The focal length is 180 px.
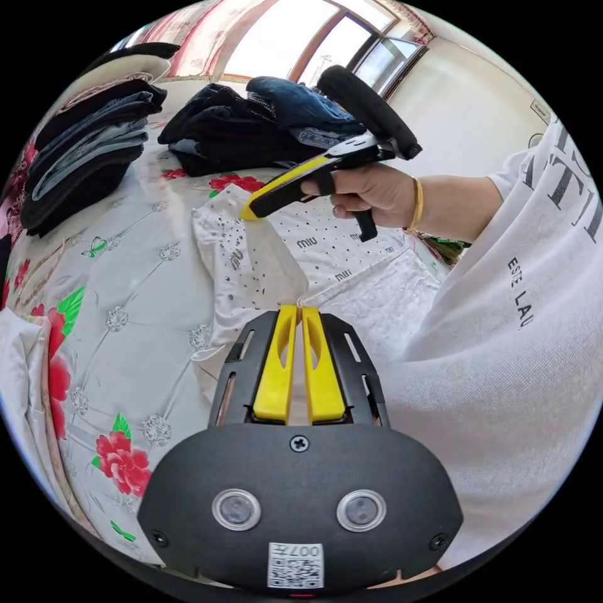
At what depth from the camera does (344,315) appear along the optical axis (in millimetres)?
294

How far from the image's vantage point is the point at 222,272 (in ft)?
0.771

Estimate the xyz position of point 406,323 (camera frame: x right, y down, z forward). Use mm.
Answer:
(220, 34, 342)

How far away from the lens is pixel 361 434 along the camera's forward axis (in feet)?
0.157

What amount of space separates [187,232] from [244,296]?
169 mm

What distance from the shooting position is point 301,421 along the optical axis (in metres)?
0.190

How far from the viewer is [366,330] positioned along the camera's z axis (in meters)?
0.296

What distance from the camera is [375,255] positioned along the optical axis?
42.9 centimetres

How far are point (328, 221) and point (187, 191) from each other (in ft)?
1.163

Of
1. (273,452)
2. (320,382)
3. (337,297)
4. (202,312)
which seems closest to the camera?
(273,452)

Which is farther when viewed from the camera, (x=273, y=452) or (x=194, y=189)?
(x=194, y=189)

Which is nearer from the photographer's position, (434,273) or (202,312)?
(202,312)

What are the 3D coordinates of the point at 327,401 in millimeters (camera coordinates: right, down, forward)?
(10, 38, 65)

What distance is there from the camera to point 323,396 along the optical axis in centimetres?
6.7

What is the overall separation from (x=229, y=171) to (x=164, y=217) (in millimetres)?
272

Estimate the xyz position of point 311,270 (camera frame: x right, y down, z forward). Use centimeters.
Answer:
(1.4, -6.7, 31.6)

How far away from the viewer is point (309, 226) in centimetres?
38.0

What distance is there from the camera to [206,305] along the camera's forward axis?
217 millimetres

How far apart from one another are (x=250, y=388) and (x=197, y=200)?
0.409 m

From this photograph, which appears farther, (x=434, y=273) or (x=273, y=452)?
(x=434, y=273)

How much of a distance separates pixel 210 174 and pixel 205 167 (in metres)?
0.028

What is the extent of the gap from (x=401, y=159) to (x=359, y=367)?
8.237ft

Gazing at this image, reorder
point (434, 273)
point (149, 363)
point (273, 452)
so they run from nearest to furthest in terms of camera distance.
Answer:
1. point (273, 452)
2. point (149, 363)
3. point (434, 273)
